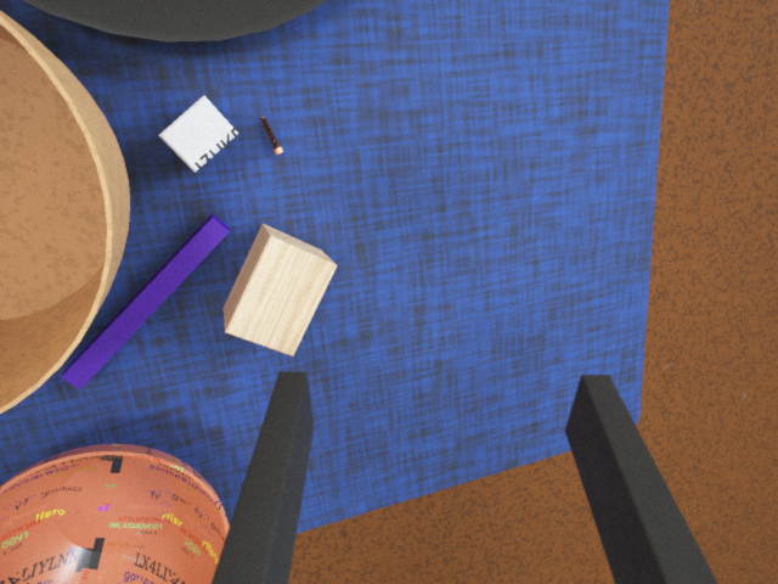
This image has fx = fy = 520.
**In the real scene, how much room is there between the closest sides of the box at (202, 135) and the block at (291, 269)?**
4 cm

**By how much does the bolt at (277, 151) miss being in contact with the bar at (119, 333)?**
4 cm

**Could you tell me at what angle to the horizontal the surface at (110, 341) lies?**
0 degrees

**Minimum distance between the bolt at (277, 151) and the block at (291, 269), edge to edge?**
3 cm

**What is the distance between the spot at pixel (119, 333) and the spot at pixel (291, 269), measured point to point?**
8 cm

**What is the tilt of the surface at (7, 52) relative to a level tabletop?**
0 degrees

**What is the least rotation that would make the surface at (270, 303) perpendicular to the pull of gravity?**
0 degrees

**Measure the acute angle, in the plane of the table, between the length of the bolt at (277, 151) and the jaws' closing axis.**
67 degrees

